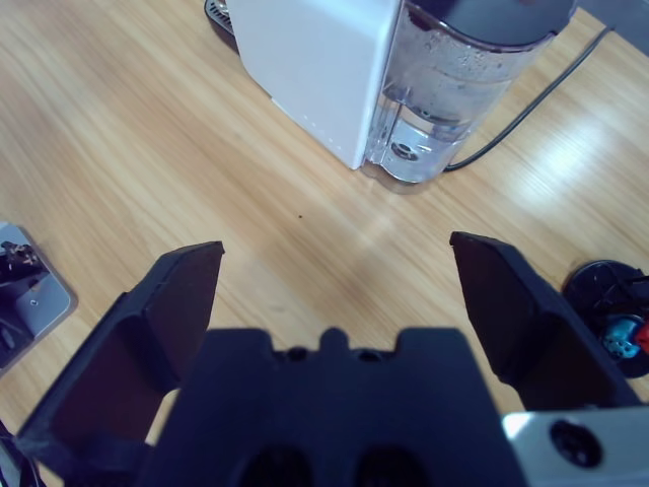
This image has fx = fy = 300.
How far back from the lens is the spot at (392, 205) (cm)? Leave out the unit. 30.6
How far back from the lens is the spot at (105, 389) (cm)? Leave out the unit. 6.3
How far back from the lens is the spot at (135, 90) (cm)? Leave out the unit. 32.7
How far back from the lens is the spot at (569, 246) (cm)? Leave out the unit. 30.3
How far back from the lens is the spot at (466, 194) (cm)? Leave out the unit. 31.3
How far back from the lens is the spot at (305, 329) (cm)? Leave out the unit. 27.0
